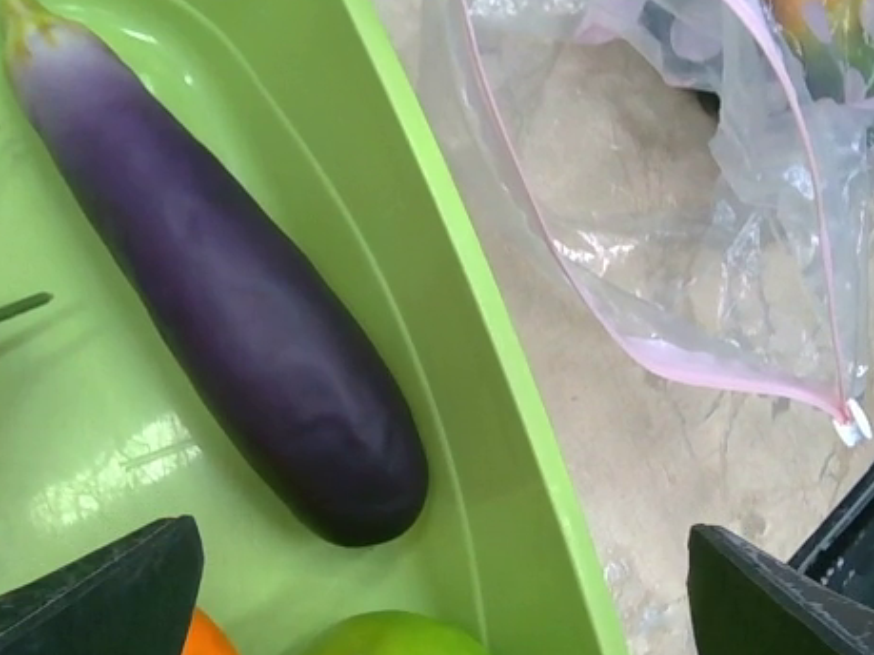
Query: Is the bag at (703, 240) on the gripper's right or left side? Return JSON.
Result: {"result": "right"}
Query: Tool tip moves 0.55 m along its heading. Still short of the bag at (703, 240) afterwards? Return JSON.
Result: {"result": false}
